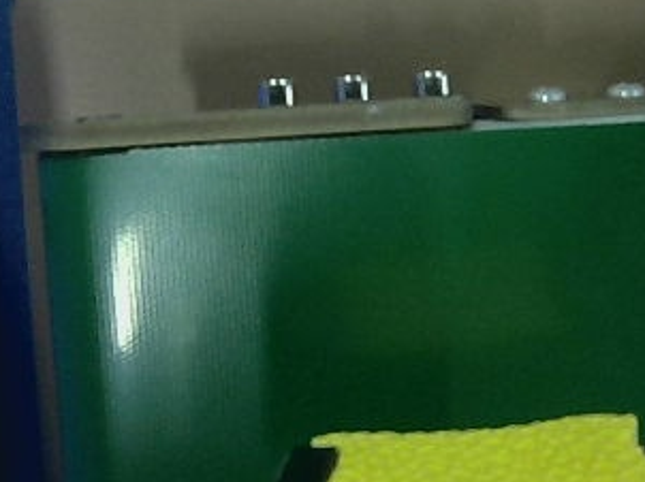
### is pixel (334,84) behind pixel (537,314) depth-wise
1: Yes 2: No
1

### is pixel (406,453) behind pixel (263,239) depth-wise
1: Yes 2: No
2

### depth of pixel (156,197)
1: 173 mm 2: 288 mm 3: 481 mm 4: 104 mm
1

### 80 mm — is pixel (611,195) closer than that to the camera?
1: Yes 2: No
2

